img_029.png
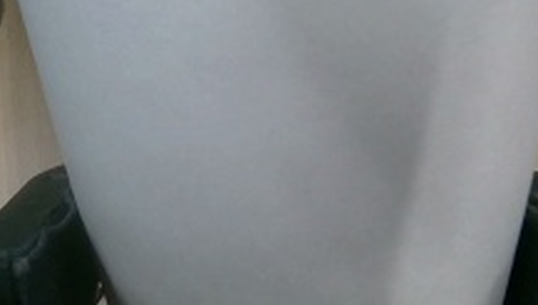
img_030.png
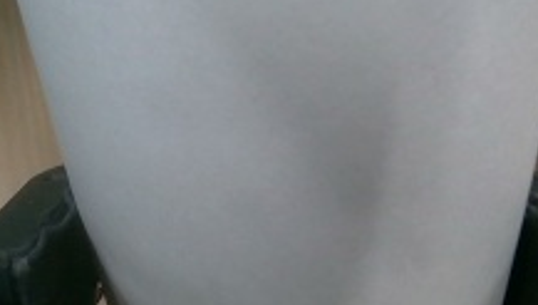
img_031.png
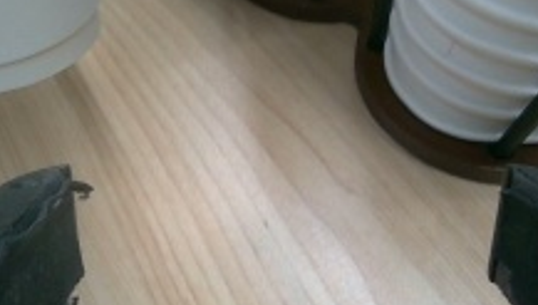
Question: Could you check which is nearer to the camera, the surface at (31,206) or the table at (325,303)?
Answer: The surface at (31,206)

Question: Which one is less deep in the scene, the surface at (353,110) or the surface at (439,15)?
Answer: The surface at (439,15)

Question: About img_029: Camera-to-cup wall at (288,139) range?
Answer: 53 mm

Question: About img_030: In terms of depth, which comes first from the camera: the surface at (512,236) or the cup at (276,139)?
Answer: The cup at (276,139)

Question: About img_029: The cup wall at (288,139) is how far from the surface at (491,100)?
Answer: 21 mm

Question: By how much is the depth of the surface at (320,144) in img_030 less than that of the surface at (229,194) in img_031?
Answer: 150 mm

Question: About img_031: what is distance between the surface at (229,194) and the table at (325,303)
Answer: 54 mm

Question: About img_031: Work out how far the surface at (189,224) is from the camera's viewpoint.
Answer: 198 mm

